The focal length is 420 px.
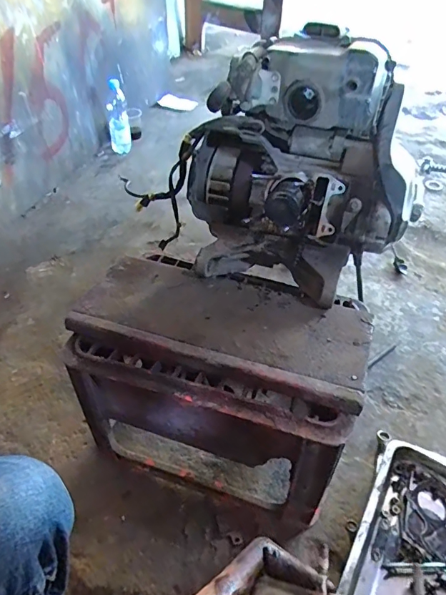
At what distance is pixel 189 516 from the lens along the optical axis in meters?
0.716

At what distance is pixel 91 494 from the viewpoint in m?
0.737

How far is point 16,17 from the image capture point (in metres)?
0.977

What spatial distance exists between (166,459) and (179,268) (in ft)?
1.144

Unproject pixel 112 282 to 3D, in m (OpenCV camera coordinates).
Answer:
(-0.174, -0.024, 0.666)

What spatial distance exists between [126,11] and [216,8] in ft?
2.707

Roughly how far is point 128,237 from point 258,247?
2.175 ft

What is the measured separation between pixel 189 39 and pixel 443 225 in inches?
61.79

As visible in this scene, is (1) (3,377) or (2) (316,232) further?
(1) (3,377)

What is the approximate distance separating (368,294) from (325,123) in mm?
546

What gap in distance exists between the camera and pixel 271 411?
1.738ft

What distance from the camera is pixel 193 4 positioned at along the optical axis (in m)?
1.949

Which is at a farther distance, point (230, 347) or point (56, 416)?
point (56, 416)

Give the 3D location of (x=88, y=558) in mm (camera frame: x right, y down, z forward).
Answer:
(-203, 393, 637)

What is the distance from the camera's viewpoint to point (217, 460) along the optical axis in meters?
0.761

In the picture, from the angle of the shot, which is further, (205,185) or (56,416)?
(56,416)

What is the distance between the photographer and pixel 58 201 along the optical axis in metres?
1.421

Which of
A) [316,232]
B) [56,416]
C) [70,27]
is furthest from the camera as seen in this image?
[70,27]

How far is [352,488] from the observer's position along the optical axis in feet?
2.390

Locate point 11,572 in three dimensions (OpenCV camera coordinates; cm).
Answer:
(-14.8, 19.2, 29.6)

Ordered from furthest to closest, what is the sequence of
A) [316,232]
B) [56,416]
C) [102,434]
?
1. [56,416]
2. [102,434]
3. [316,232]

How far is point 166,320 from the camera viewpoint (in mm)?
618

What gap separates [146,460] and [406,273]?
0.800 m
